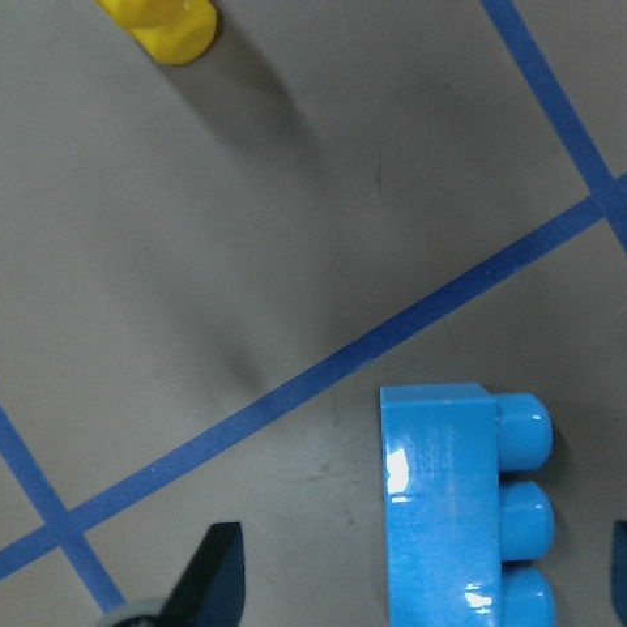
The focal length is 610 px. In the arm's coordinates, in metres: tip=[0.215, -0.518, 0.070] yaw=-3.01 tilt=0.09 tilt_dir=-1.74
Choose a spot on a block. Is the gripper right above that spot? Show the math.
Block: pixel (440, 510)
Going straight down, the gripper lands at: (420, 487)
Error right in the image ≈ 0.007 m
Error up in the image ≈ -0.008 m
Image right, in the arm's axes = (cos(yaw), sin(yaw)) = (cos(-3.01), sin(-3.01)) = (-0.991, -0.131)
Image up, in the arm's axes = (-sin(yaw), cos(yaw)) = (0.131, -0.991)
Move = error right · image right + error up · image up = 0.007 · (-0.991, -0.131) + (-0.008) · (0.131, -0.991) = (-0.008, 0.007) m
Target = tip + move = (0.215, -0.518) + (-0.008, 0.007) = (0.207, -0.511) m
Distance to move = √((-0.008)² + 0.007²) = 0.011 m
Lined up (within 0.02 m)? 0.011 < 0.02, so yes
